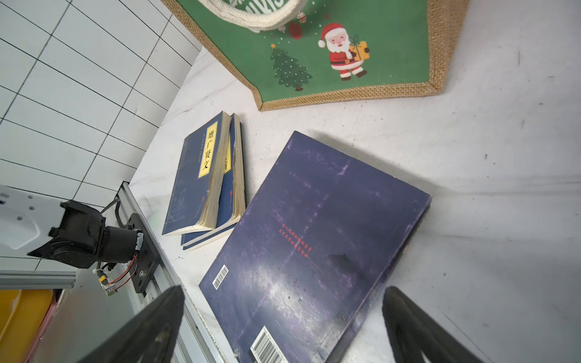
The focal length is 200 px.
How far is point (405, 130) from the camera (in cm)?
20.3
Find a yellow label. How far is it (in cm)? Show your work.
Position in the image: (210, 132)
Edges: (204, 175), (213, 124)
Size in the image = sqrt((213 - 204)^2 + (175 - 124)^2) = 52 px
Physical size ≈ 9.0 cm
Depth = focal length * physical size / size in the image = 200 * 9.0 / 52 = 34.6 cm
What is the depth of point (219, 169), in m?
0.312
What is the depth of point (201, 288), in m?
0.243
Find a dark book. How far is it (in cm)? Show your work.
Position in the image: (291, 285)
Edges: (240, 220), (372, 302)
Size in the image = sqrt((372 - 240)^2 + (302 - 220)^2) = 155 px
Physical size ≈ 15.0 cm
Depth = focal length * physical size / size in the image = 200 * 15.0 / 155 = 19.4 cm
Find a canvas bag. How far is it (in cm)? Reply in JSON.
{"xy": [402, 35], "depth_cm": 17.0}
